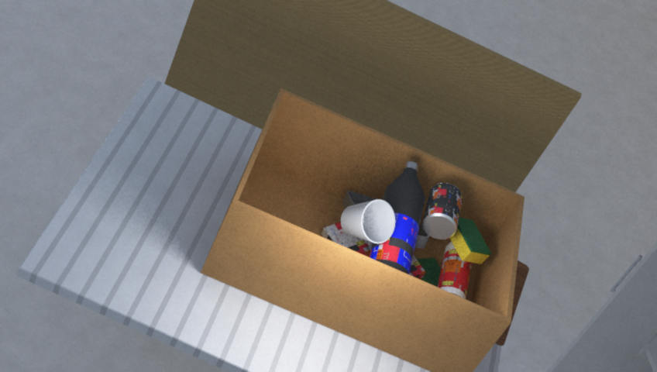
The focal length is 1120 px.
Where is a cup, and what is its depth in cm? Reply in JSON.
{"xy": [369, 221], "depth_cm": 233.4}
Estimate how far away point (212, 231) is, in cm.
239.8
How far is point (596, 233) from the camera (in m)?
4.279
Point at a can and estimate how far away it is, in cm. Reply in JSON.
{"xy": [442, 211], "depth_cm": 236.7}
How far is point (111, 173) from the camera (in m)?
2.407
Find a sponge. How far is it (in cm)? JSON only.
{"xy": [469, 242], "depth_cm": 242.7}
